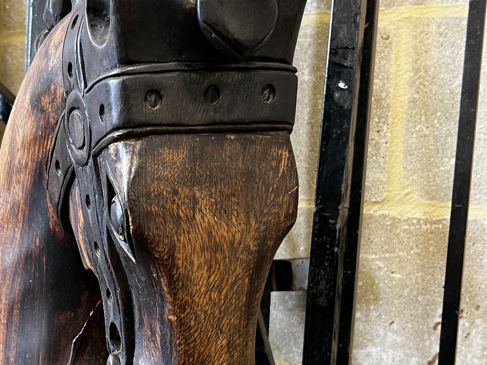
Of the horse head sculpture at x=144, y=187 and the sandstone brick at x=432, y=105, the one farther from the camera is the sandstone brick.
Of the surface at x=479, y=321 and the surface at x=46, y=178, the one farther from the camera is the surface at x=479, y=321.
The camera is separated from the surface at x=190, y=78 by 89.4 centimetres.
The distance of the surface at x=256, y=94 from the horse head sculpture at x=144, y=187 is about 12.3 centimetres.
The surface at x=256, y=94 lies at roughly 91.2 centimetres from the camera.
